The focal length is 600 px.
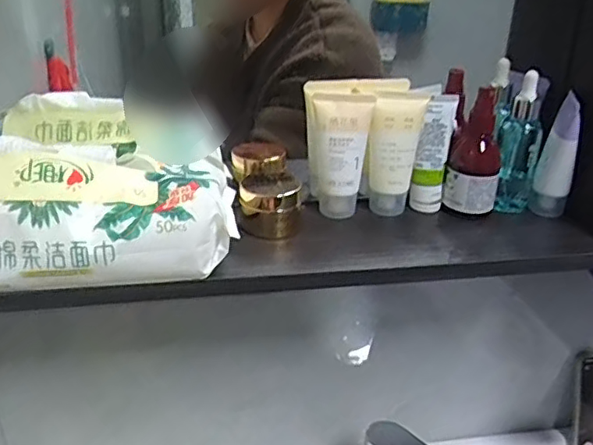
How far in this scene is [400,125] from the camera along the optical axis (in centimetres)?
49.8

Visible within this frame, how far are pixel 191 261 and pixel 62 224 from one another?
3.45 inches

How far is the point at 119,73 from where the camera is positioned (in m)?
2.08

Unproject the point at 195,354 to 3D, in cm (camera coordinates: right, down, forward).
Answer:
(-11.4, 14.9, 67.5)

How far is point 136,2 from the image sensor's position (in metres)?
2.29

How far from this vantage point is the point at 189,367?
67.9 cm

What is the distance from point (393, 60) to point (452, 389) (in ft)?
6.48

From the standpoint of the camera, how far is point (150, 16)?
2334 mm

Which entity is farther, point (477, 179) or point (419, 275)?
point (477, 179)

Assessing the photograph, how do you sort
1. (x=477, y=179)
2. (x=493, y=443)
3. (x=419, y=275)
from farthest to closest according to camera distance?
(x=493, y=443), (x=477, y=179), (x=419, y=275)

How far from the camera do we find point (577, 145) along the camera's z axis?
0.50 meters

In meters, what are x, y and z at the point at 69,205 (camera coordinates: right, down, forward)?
(-0.151, -0.011, 0.397)

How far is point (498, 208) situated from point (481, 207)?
53 millimetres

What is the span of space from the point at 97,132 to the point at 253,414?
1.222ft

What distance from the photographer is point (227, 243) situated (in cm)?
42.3

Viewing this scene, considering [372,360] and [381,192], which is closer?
[381,192]

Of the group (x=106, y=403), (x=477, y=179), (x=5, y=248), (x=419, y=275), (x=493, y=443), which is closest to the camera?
(x=5, y=248)

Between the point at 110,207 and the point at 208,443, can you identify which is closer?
the point at 110,207

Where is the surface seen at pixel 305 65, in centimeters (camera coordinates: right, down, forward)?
(1.4, -24.0, 91.4)

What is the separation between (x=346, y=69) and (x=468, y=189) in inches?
17.40

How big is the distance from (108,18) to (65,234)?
1.88 meters

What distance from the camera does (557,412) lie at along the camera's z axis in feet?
2.53

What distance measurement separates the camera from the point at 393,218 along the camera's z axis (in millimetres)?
535
